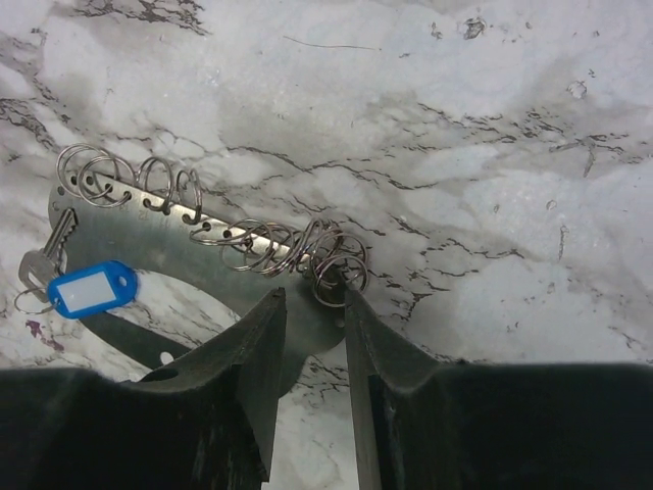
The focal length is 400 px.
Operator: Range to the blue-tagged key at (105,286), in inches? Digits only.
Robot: 7.3
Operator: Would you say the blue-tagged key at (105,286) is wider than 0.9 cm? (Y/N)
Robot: Y
